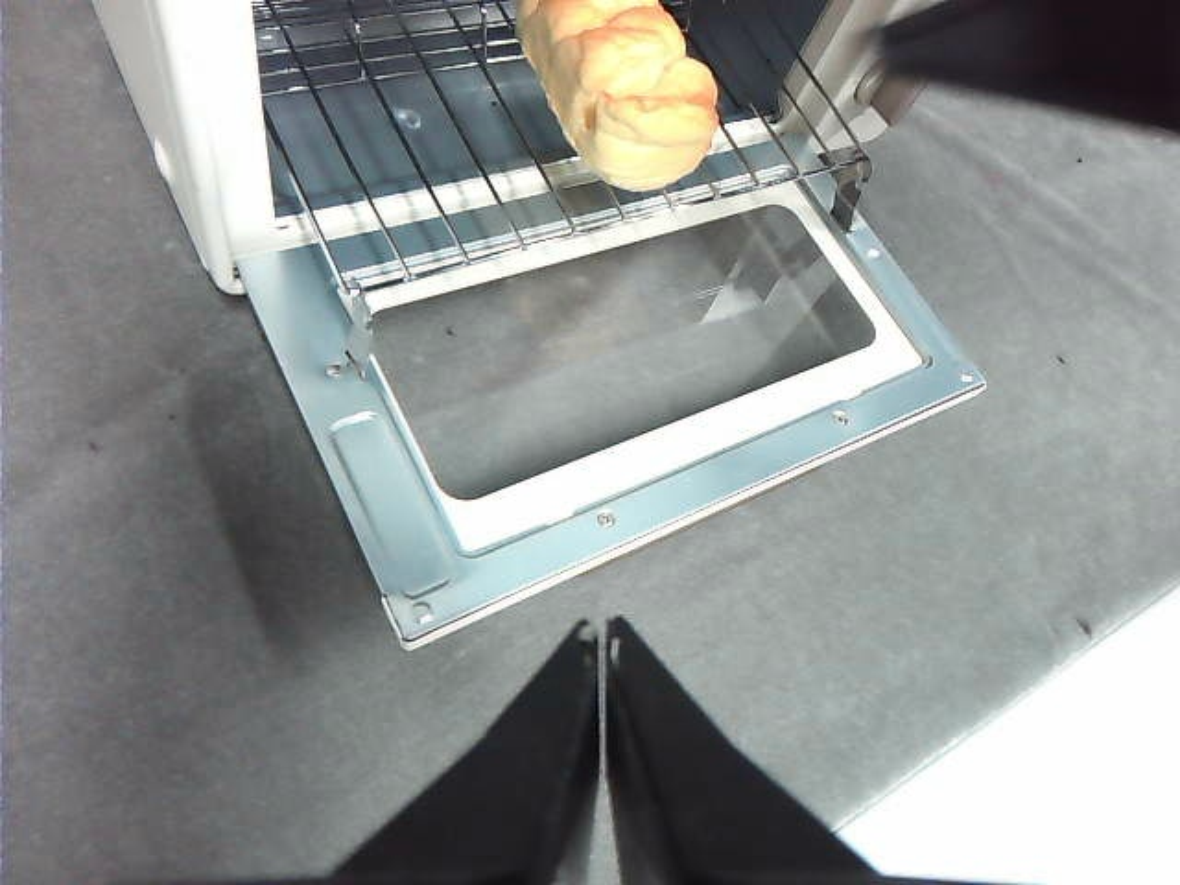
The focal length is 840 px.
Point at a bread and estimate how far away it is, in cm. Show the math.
Pixel: (624, 72)
Opposite edges: (555, 113), (685, 44)
Size in the image = √((685 − 555)² + (113 − 44)²) = 147 px
Actual size ≈ 5.5 cm
Depth = focal length × actual size ÷ size in the image = 840 × 5.5 ÷ 147 = 31.4 cm
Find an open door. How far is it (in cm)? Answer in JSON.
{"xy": [662, 496], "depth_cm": 32.1}
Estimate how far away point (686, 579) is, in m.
0.354
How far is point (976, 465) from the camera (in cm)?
42.7
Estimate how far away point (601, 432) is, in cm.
37.6
